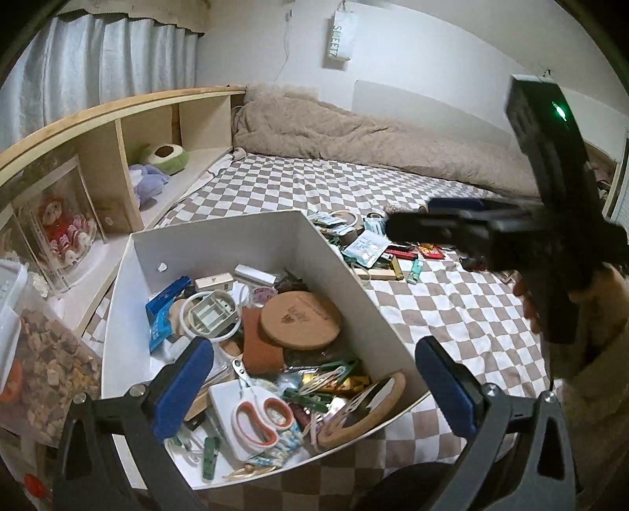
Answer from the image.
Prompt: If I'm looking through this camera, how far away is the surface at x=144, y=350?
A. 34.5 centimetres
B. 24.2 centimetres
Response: B.

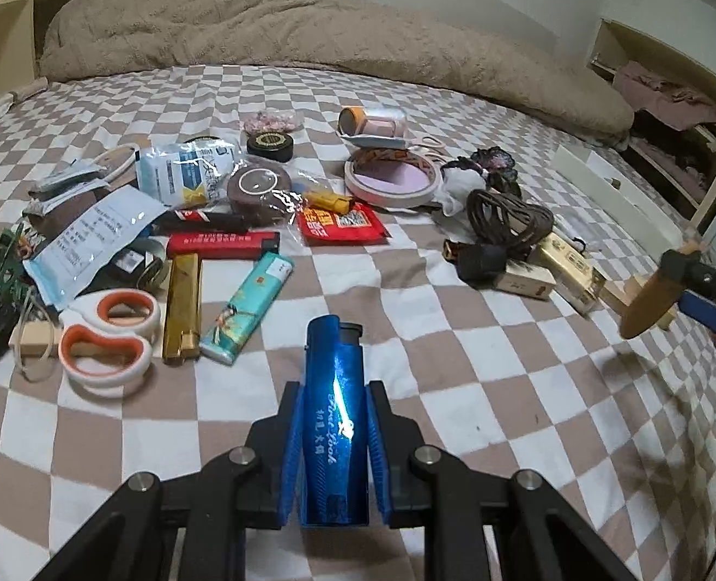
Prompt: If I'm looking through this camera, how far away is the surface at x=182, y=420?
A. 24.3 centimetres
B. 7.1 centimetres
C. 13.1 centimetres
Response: C.

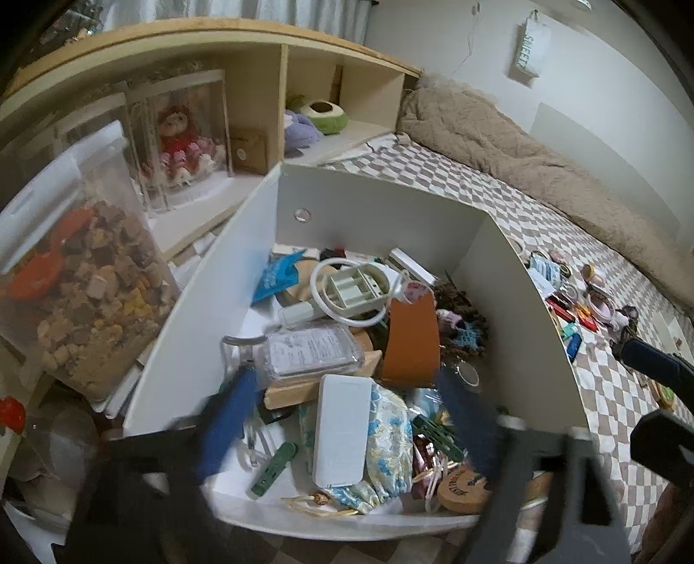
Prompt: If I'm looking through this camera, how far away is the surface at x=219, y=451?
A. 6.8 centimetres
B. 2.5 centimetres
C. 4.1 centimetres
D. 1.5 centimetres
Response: A.

